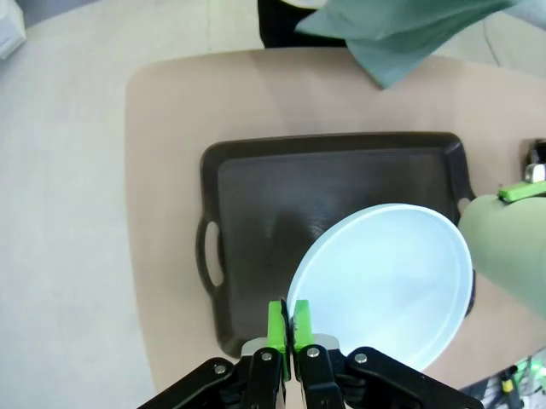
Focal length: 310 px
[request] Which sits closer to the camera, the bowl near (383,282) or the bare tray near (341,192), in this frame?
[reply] Should be the bowl.
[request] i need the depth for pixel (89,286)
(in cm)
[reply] Depth: 106.5 centimeters.
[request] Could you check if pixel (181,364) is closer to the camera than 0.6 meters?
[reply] Yes.
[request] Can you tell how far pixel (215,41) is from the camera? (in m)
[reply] 1.229 meters or so.
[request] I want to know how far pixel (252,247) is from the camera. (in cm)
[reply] 40.6 centimeters, roughly.
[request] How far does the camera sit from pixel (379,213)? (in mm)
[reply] Maybe 142 millimeters.
